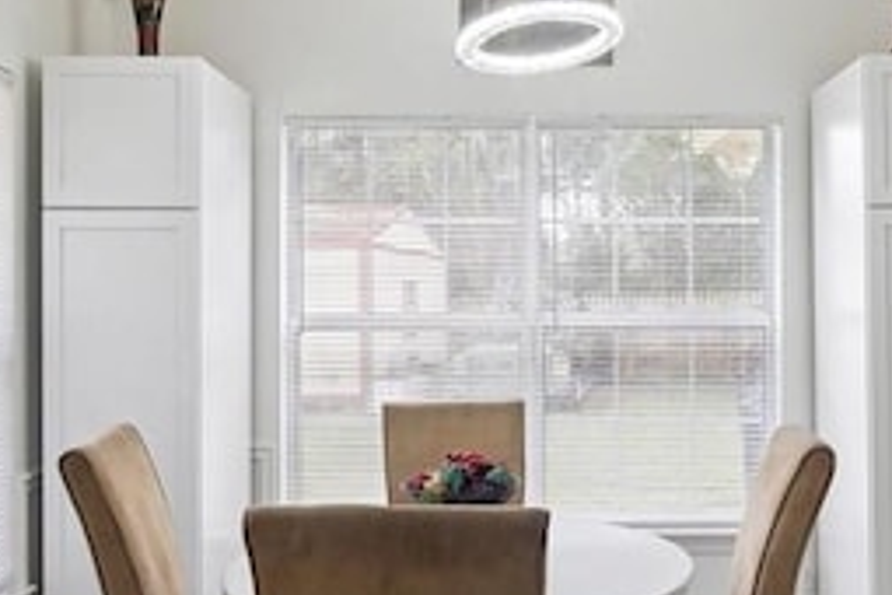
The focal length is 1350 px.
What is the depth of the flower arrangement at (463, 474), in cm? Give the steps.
Edge pixels: (405, 484), (520, 487)
True size ≈ 26.6 cm
Size in the image = √((520 − 405)² + (487 − 484)²) = 115 px
Depth = focal length × true size / size in the image = 1350 × 26.6 / 115 = 312.3 cm
